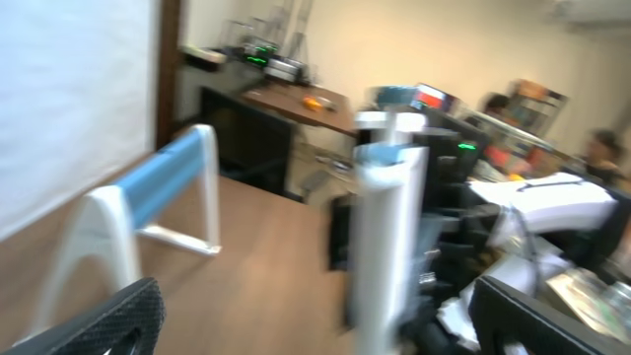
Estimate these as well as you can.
Input: Would cropping away the right half of the photo leave the part of the stand at (148, 197) in it?
Output: yes
Input: If the camera turned away from the stand at (148, 197) by mistake, from which edge of the view would the stand at (148, 197) leave, right or left?
Output: left
